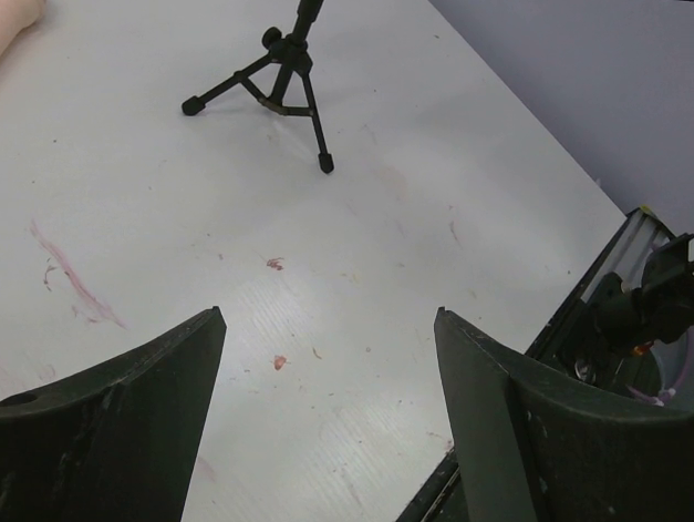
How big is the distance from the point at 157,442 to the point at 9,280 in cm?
29.4

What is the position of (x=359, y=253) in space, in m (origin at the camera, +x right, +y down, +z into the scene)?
(0.013, -0.008, 0.452)

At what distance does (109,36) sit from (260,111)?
16.9 cm

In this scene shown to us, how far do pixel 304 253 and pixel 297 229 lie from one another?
2.6 cm

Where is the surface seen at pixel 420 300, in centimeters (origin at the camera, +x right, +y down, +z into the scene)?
(7.7, 4.2, 45.6)

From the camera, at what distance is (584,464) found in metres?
0.06

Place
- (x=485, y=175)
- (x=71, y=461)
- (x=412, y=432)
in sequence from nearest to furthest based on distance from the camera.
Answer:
(x=71, y=461) → (x=412, y=432) → (x=485, y=175)

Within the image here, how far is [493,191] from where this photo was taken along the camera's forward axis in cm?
59.2

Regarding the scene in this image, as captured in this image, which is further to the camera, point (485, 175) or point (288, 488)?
point (485, 175)

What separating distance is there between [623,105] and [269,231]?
612 millimetres

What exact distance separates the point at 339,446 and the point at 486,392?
28.6 centimetres

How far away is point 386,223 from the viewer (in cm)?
48.6

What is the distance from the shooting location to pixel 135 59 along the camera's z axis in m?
0.45

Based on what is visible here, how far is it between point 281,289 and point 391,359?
0.12 metres

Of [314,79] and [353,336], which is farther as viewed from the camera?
[314,79]

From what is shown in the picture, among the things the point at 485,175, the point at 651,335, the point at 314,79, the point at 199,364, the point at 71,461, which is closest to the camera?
the point at 71,461

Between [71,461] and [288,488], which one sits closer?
[71,461]

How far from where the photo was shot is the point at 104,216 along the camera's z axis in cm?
36.2

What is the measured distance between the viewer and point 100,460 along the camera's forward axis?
7.7cm

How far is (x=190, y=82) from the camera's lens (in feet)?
1.52

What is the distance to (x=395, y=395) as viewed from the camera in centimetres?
39.5

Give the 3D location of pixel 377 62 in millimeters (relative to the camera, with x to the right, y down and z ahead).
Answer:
(44, -283, 621)

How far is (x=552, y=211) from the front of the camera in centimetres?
62.9
